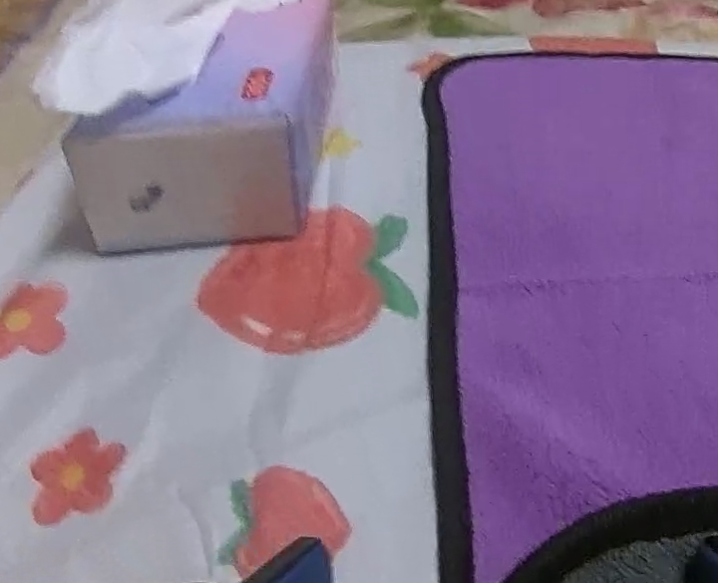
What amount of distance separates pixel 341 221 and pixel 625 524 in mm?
187

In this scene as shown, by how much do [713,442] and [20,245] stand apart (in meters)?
0.285

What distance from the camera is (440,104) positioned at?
1.152 feet

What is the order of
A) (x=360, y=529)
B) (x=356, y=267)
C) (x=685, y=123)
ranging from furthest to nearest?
(x=685, y=123)
(x=356, y=267)
(x=360, y=529)

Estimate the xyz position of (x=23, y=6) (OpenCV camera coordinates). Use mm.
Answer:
(-316, -262, 595)

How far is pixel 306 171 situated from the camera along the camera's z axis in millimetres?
294

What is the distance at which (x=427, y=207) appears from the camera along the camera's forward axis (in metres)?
0.294

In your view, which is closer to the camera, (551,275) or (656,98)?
(551,275)

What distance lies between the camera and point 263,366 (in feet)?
0.786

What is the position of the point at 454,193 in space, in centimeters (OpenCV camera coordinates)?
(3.7, -3.9, 29.3)

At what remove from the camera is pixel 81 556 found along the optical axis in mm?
193

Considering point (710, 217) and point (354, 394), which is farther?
point (710, 217)

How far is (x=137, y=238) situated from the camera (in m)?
0.290

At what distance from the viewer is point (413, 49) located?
41.3 centimetres

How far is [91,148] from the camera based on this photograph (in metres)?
0.263

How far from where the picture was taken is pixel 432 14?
50.7 cm

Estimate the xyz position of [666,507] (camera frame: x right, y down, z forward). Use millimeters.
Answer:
(59, 42, 132)

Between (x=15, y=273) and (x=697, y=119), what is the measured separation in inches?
12.48

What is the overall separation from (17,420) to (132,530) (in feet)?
0.223

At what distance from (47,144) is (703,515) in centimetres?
40.2

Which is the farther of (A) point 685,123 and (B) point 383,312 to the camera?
(A) point 685,123

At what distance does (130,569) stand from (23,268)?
157mm

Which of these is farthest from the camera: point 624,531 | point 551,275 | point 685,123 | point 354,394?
point 685,123
